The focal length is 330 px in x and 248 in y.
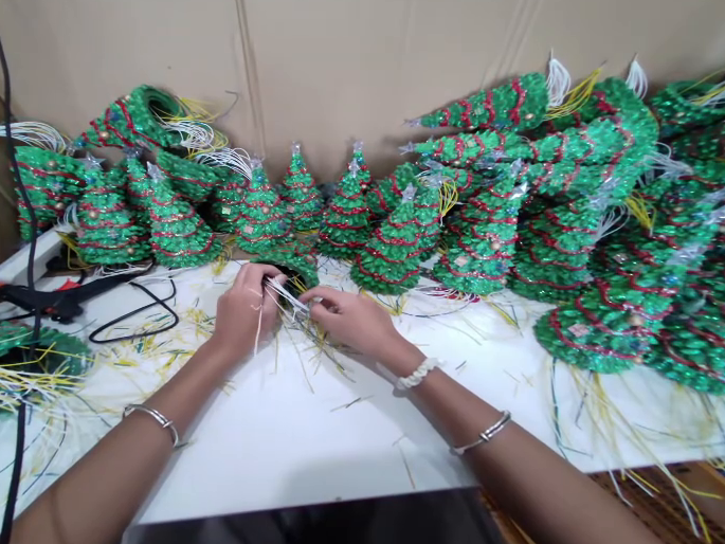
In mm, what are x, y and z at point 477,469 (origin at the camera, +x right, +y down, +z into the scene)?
(87, 204, 294)

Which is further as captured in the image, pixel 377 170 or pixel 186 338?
pixel 377 170

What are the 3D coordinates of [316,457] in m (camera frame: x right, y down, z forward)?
(-0.043, 0.214, 0.307)

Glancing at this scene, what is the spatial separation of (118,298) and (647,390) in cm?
64.3

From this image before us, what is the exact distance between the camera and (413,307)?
0.466 m

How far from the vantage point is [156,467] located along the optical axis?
26.1 cm

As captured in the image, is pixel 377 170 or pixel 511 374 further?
pixel 377 170

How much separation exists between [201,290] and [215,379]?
186 mm

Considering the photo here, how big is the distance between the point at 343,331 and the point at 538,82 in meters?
0.520

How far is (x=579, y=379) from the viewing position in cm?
40.3

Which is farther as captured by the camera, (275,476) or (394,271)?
(394,271)

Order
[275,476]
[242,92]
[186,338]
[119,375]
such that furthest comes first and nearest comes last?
[242,92] > [186,338] > [119,375] > [275,476]

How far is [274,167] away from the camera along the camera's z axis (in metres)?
0.562

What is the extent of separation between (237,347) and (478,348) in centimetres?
27.6

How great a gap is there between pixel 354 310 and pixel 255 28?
0.491m

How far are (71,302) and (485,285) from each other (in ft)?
1.804

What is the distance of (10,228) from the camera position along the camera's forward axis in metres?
0.422

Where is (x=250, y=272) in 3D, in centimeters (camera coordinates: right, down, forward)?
(-12.7, 0.1, 36.0)

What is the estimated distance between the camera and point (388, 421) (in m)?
0.339

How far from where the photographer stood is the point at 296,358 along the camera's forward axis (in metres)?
0.382

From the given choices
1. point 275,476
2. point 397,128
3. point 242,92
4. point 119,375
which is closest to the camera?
point 275,476

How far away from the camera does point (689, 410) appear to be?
0.386 metres

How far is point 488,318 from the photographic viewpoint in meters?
0.461
